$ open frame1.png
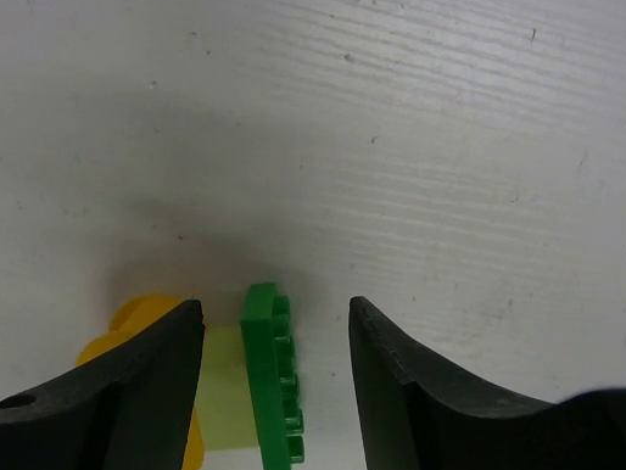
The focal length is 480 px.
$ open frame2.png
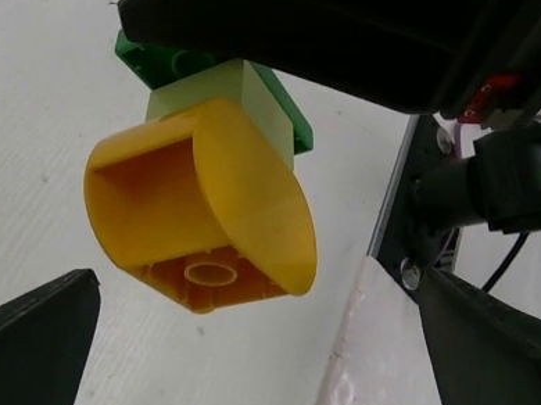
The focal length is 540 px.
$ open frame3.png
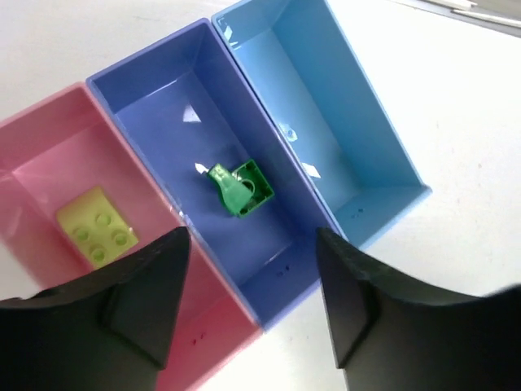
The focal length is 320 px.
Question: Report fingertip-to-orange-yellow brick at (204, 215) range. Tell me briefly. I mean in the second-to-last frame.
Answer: About 4.0 cm straight-line.

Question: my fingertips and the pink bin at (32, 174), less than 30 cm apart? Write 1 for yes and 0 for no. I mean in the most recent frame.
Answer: 1

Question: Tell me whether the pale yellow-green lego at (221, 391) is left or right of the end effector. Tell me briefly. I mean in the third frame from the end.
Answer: For the pale yellow-green lego at (221, 391), it's left.

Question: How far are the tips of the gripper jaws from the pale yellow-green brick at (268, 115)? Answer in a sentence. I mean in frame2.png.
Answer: The fingertips are 4.5 cm from the pale yellow-green brick at (268, 115).

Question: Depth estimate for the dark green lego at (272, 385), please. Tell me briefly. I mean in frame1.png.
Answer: Maybe 15.5 cm.

